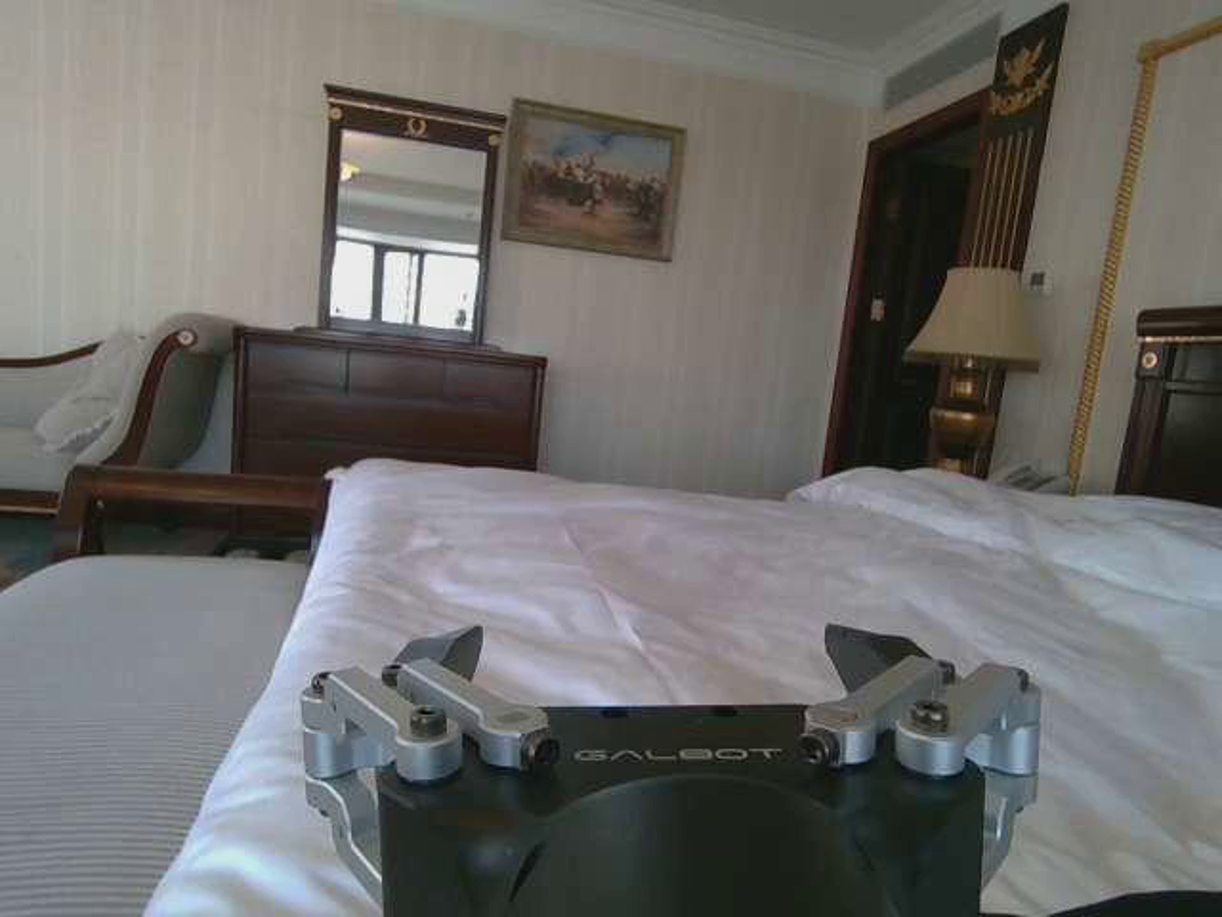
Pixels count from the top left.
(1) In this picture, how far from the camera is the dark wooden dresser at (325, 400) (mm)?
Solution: It's 2837 mm away.
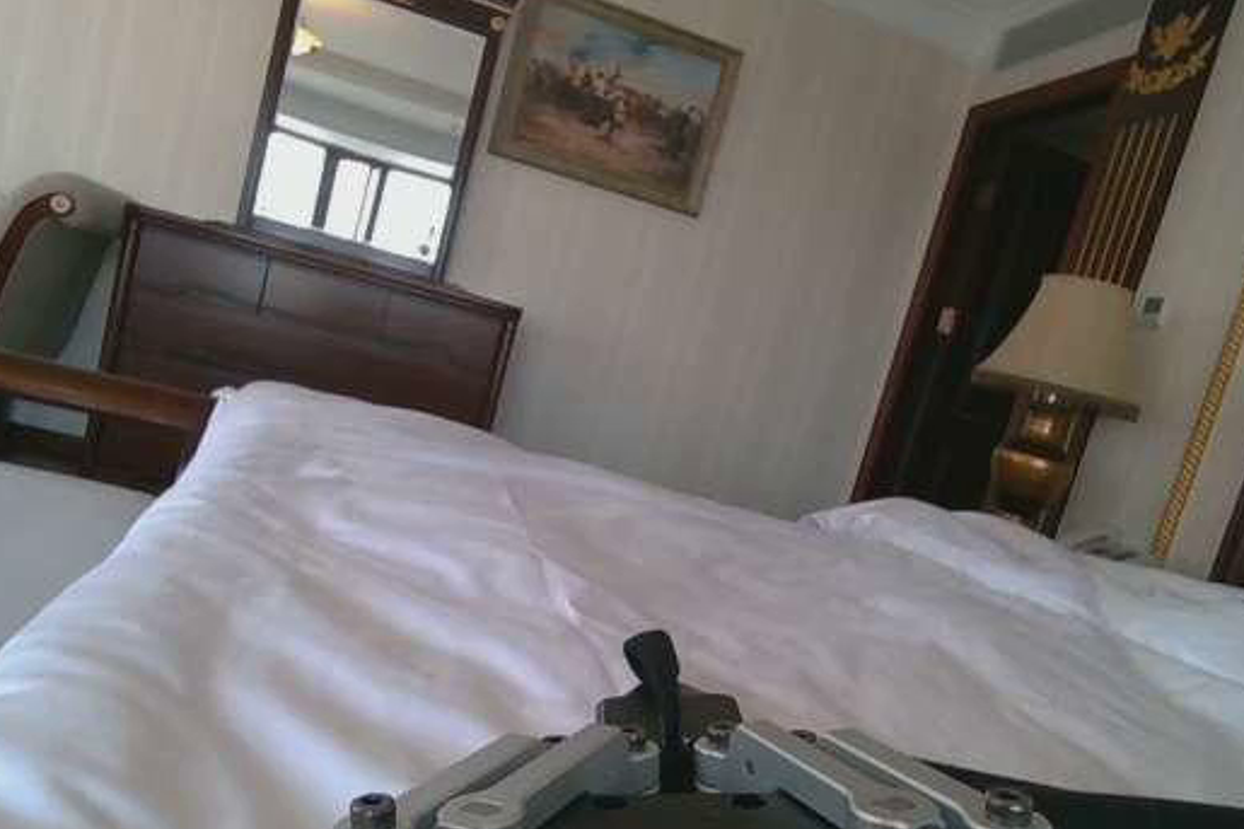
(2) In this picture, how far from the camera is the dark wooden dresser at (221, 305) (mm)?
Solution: It's 2762 mm away.
